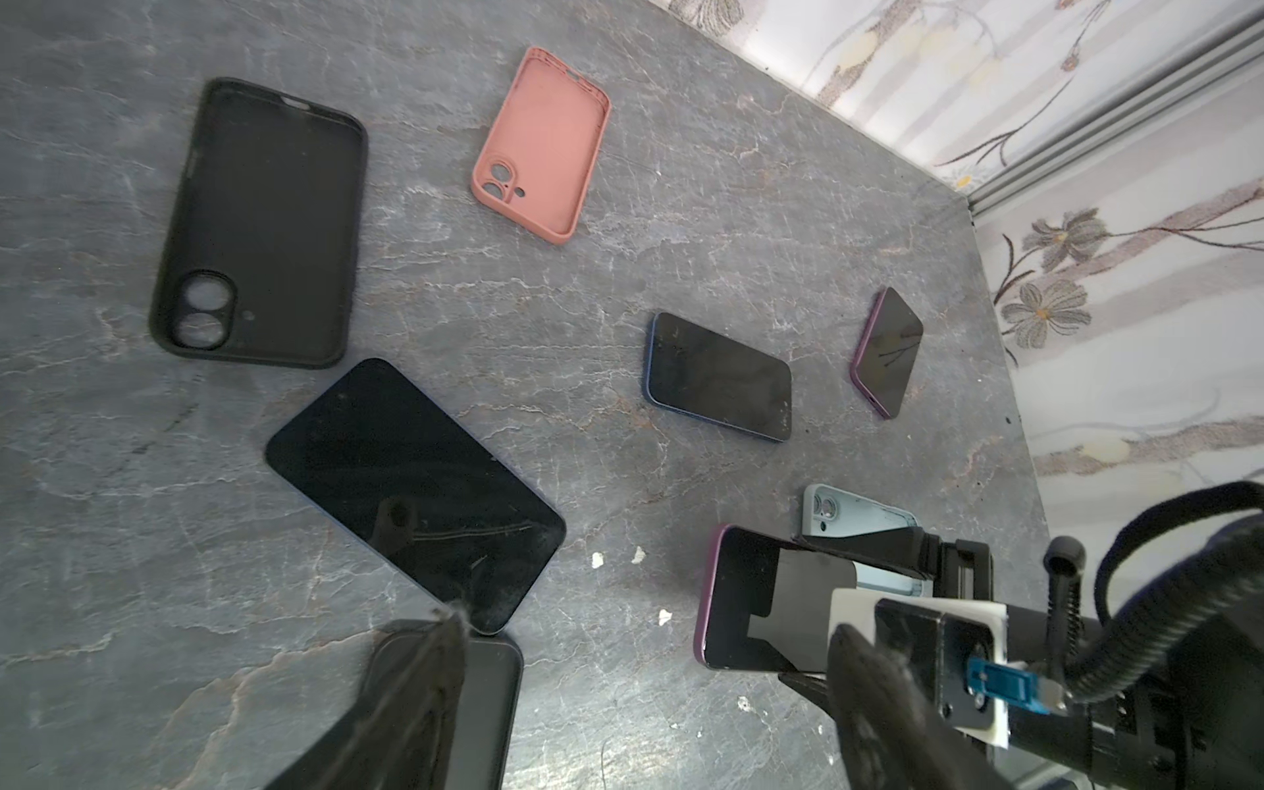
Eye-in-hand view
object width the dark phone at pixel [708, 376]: 7.0 cm
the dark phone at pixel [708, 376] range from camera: 34.9 cm
